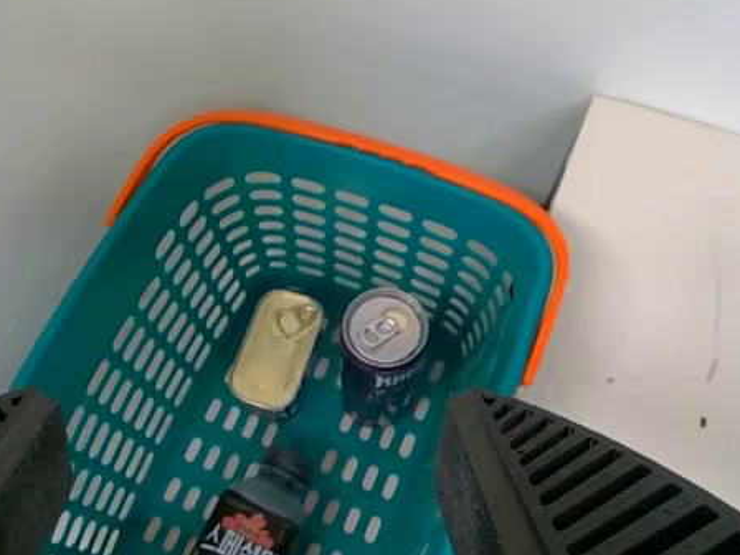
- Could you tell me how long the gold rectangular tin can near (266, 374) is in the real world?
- 4.1 in
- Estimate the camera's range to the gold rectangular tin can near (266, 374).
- 20.3 in
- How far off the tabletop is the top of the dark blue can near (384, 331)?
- 0.7 in
